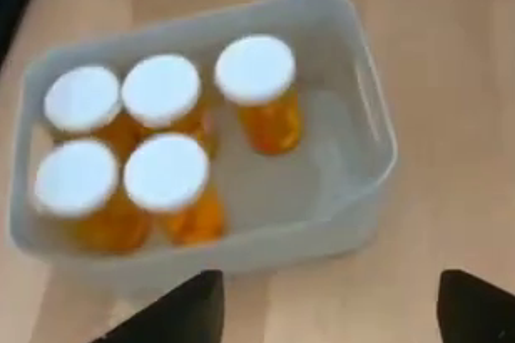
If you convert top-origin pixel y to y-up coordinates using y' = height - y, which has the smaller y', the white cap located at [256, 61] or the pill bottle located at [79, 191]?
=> the pill bottle
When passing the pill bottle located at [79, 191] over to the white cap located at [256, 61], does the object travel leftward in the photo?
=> no
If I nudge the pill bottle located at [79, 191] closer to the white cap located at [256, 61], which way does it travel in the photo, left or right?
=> right
